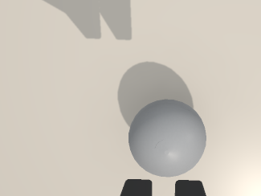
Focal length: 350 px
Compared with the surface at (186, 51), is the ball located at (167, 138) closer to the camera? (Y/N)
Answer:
Y
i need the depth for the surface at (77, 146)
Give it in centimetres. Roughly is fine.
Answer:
21 cm
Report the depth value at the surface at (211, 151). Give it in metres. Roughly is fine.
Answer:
0.20 m
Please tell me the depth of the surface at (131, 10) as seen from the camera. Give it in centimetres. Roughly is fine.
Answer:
19 cm
